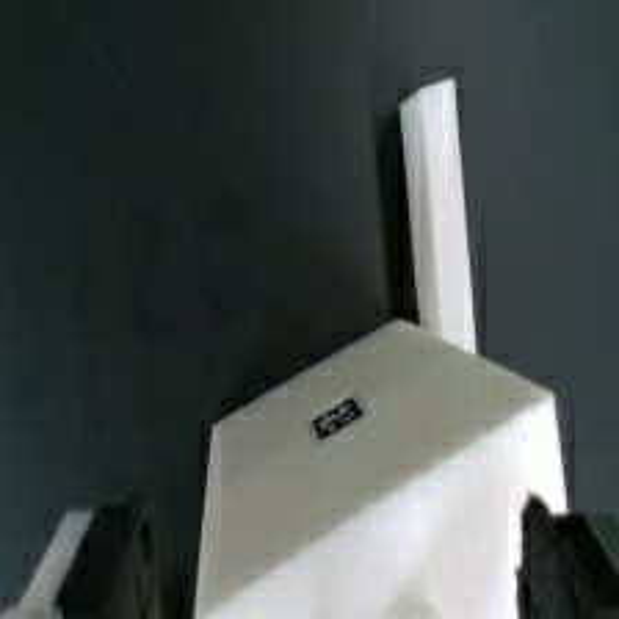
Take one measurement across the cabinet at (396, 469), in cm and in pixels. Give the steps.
True size ≈ 14.3 cm
Endpoints: (208, 469), (562, 469)
Apparent size = 562 - 208 = 354 px
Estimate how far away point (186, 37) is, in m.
0.245
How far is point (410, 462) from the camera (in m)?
0.143
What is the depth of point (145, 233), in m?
0.246
